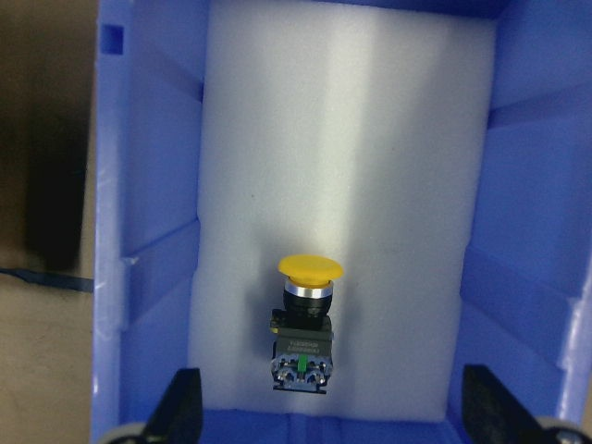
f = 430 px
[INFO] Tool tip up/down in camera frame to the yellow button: up
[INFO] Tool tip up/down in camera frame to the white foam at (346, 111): up
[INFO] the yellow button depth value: 25 cm
